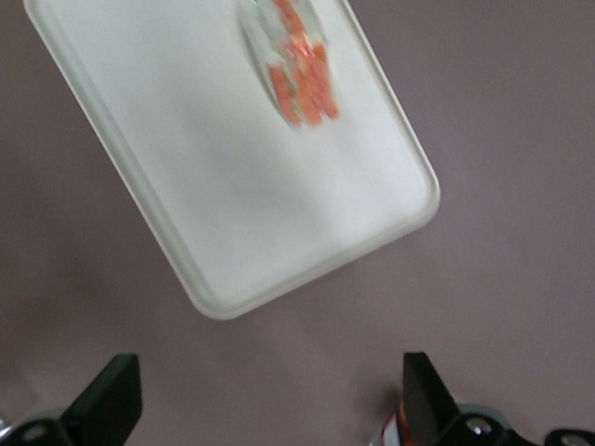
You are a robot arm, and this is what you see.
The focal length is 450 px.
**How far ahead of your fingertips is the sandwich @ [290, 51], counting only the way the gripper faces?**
0.278 m

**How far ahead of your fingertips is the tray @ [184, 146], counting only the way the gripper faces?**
0.292 m

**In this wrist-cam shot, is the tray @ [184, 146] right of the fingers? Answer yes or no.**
no

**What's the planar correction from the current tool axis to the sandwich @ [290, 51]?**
0.004 m to the left / 0.158 m up

